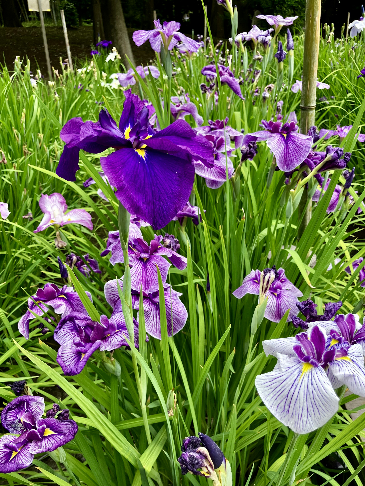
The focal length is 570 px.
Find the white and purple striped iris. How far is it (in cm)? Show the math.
Position in the image: (272, 291)
Edge pixels: (246, 276), (298, 310)
Span in the image = sqrt((298 - 246)^2 + (310 - 276)^2) = 62 px
Real span ≈ 9.4 cm
Distance = focal length * real span / span in the image = 570 * 9.4 / 62 = 86.4 cm
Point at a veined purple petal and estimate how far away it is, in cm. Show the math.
Position in the image: (150, 182)
Edge pixels: (102, 157), (186, 201)
Span in the image = sqrt((186 - 102)^2 + (201 - 157)^2) = 95 px
Real span ≈ 9.5 cm
Distance = focal length * real span / span in the image = 570 * 9.5 / 95 = 57.0 cm
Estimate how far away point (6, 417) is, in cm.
68.0
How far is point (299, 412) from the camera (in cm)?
55.1
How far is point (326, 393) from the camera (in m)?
0.551
